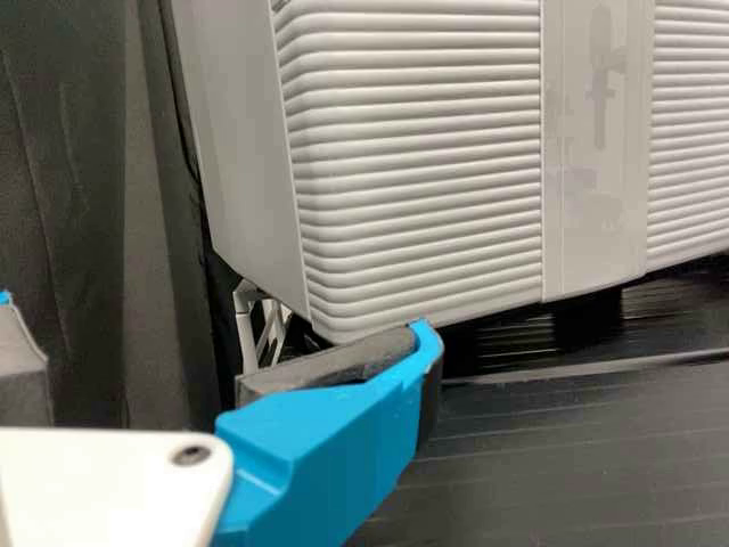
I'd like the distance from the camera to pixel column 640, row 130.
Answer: ~27 centimeters
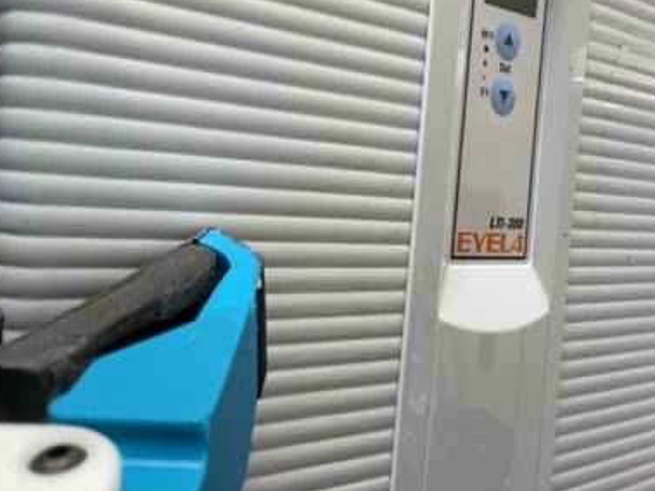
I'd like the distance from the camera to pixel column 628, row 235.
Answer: ~31 centimeters
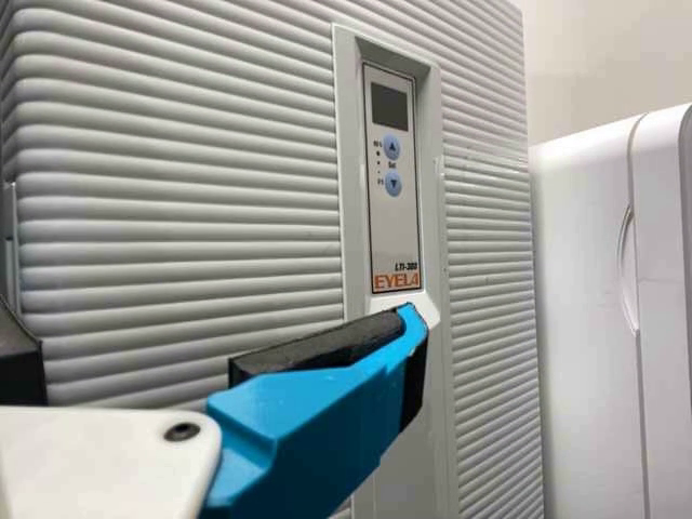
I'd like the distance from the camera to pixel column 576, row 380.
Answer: ~32 centimeters
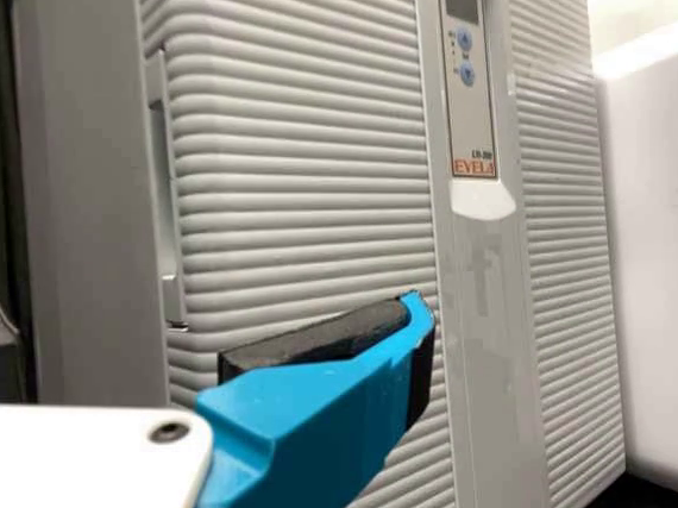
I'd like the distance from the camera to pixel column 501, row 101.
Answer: ~30 centimeters
